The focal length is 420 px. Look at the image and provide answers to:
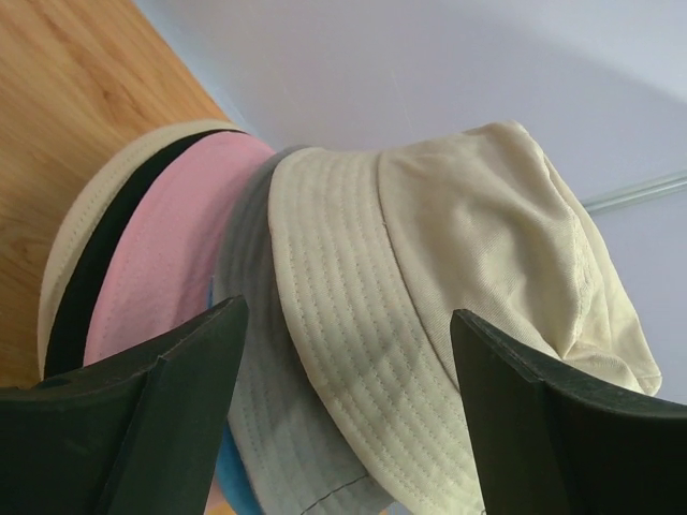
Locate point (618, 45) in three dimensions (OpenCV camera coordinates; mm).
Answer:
(393, -316, 605)

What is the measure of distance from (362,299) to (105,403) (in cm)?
11.3

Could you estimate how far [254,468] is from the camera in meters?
0.171

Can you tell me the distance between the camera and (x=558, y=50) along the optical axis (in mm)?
600

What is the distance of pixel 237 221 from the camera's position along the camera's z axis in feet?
0.639

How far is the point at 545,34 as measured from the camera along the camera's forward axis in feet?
1.890

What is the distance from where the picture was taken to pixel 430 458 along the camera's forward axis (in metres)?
0.172

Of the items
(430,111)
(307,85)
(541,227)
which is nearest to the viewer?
(541,227)

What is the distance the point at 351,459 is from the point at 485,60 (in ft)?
1.949

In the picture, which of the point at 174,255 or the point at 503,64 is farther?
the point at 503,64

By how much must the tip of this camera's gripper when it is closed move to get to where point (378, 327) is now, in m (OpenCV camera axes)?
(0.012, 0.008, 0.019)

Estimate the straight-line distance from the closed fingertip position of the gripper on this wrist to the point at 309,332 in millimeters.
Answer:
24

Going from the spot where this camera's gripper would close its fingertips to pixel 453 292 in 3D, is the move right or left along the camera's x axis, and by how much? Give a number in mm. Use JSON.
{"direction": "right", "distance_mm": 42}

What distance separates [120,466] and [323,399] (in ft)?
0.332

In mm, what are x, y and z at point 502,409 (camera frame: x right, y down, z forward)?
(36, 35, 98)

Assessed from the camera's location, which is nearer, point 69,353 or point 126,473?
point 126,473

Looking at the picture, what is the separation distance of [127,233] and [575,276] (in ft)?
0.619

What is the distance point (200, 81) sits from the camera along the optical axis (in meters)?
0.550

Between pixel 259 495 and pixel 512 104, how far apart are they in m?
0.683

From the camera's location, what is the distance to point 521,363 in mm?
94

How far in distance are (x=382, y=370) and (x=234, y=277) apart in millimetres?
74

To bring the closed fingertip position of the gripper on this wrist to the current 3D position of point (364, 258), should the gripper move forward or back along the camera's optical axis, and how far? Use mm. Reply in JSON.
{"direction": "forward", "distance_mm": 26}

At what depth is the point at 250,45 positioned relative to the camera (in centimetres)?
54.0

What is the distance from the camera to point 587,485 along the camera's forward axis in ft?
0.213

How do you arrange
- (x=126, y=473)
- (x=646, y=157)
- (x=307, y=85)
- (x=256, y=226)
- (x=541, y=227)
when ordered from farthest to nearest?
(x=646, y=157)
(x=307, y=85)
(x=256, y=226)
(x=541, y=227)
(x=126, y=473)

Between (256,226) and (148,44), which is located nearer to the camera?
(256,226)

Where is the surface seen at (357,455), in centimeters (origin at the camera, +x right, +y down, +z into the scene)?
(0.3, 8.0, 17.1)
